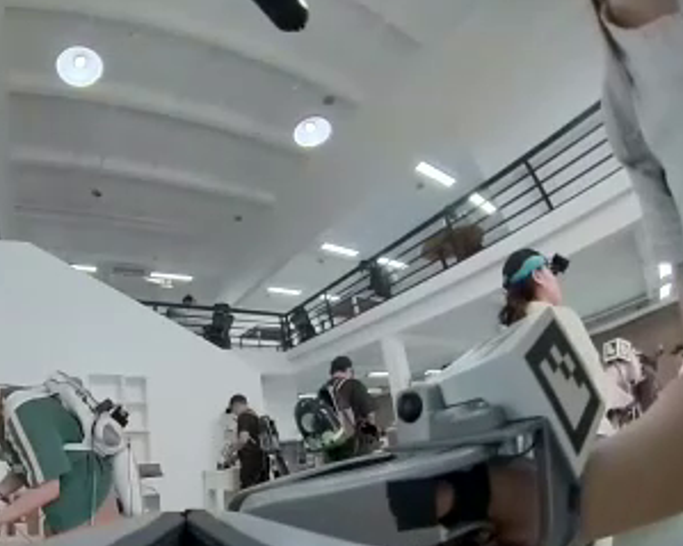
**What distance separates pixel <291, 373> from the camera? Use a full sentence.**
The camera is separated from pixel <291, 373> by 612.0 cm.

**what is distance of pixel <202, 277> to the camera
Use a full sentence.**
The estimated depth of pixel <202, 277> from the camera is 834.2 cm.

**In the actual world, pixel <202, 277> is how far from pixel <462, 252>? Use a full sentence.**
Going straight from pixel <202, 277> to pixel <462, 252> covers 604.8 cm.

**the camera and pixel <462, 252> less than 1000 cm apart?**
Yes

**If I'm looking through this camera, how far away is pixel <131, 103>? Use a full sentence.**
From where the picture was taken, pixel <131, 103> is about 432.4 cm away.

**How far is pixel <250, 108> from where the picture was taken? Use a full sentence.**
The range from the camera to pixel <250, 108> is 526.7 cm.

